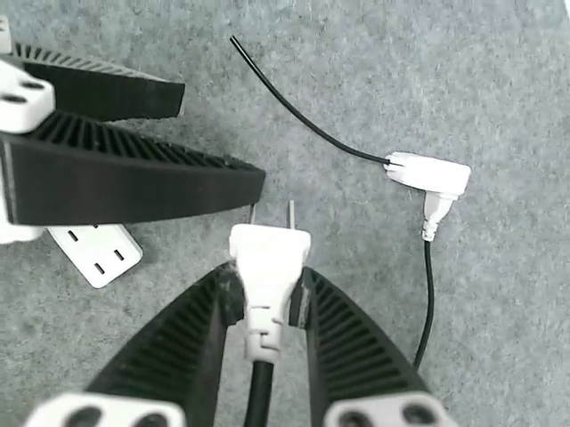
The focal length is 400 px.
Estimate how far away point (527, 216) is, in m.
0.331
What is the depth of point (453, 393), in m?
0.320
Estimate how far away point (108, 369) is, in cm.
8.2
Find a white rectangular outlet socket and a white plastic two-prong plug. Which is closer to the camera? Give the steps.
White rectangular outlet socket: at (103, 251), depth ≈ 21.7 cm
White plastic two-prong plug: at (270, 253), depth ≈ 12.1 cm
Compare the depths: 12.1 < 21.7
Closer: white plastic two-prong plug
